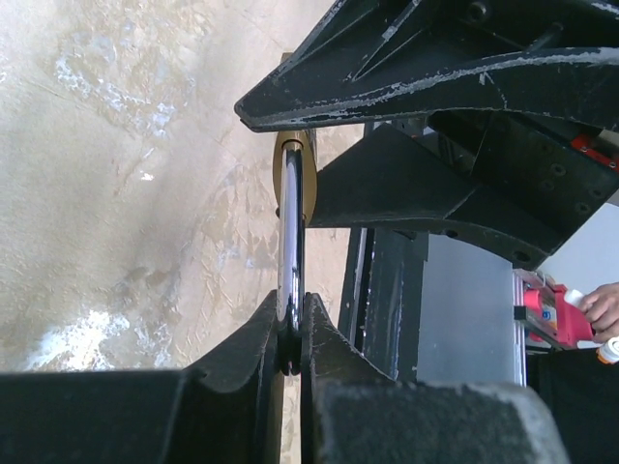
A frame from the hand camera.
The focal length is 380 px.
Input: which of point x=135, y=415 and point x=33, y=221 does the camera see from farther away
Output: point x=33, y=221
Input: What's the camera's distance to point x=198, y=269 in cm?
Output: 27.4 cm
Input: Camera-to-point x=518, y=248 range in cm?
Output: 16.3 cm
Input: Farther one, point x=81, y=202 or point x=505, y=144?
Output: point x=81, y=202
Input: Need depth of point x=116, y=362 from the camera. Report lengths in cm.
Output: 22.4 cm
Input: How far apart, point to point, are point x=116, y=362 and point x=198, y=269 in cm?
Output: 7.9 cm
